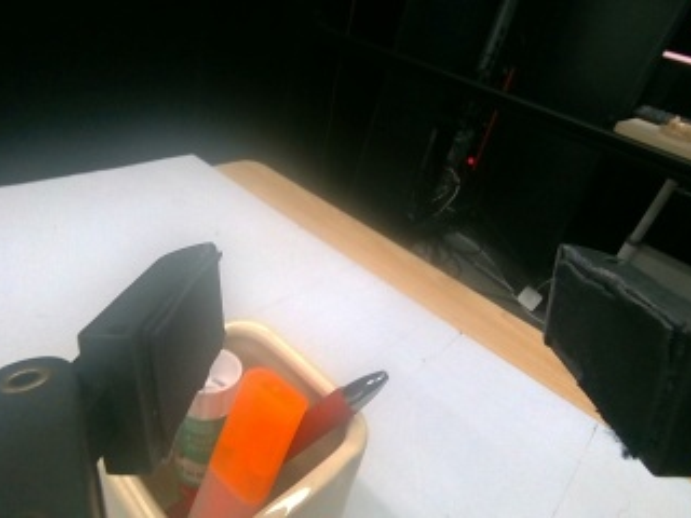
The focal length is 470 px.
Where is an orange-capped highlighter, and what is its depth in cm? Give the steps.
Location: (268, 404)
Edge pixels: (218, 438), (281, 463)
Size in the image = sqrt((281 - 218)**2 + (463 - 438)**2) = 68 px
Physical size ~ 2.4 cm
Distance from the camera = focal length * physical size / size in the image = 470 * 2.4 / 68 = 16.6 cm
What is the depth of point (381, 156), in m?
1.496
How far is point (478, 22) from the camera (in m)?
1.611
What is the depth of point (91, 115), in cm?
94.4
